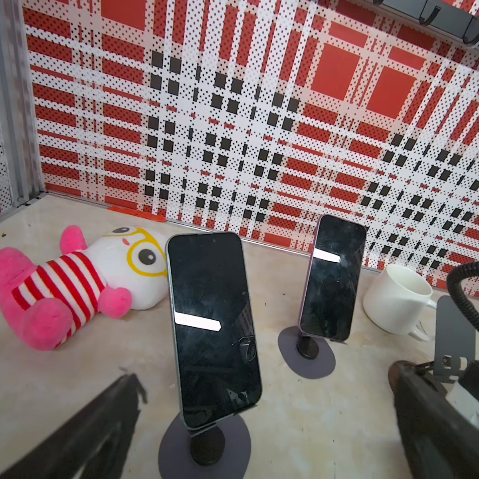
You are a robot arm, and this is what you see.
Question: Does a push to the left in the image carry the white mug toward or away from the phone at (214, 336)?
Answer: toward

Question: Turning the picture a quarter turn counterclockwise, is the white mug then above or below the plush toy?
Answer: above

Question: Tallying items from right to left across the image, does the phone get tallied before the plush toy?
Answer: yes

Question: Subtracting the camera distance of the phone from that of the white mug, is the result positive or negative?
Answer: positive

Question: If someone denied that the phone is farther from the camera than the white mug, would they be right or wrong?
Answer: right

